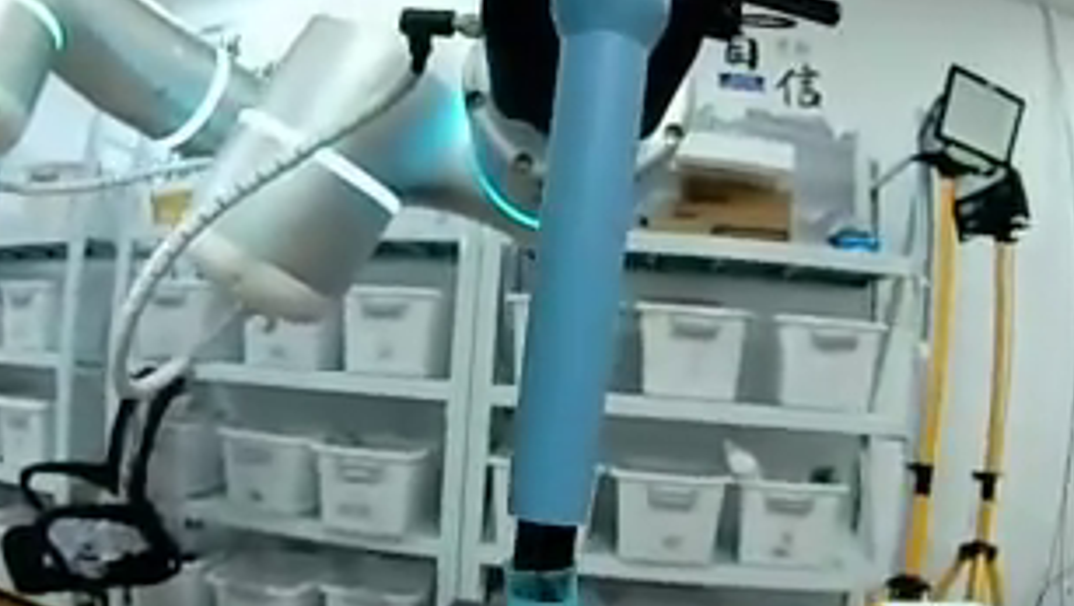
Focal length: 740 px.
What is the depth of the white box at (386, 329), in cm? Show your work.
True size: about 29.2 cm
Opposite edges: (343, 327), (448, 334)
Size in pixels = sqrt((448 - 343)^2 + (334 - 327)^2) = 105 px
Distance from the camera = focal length * true size / size in pixels = 740 * 29.2 / 105 = 205.8 cm
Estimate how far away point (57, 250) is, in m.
2.272
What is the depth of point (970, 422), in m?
2.158
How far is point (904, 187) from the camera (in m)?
2.204
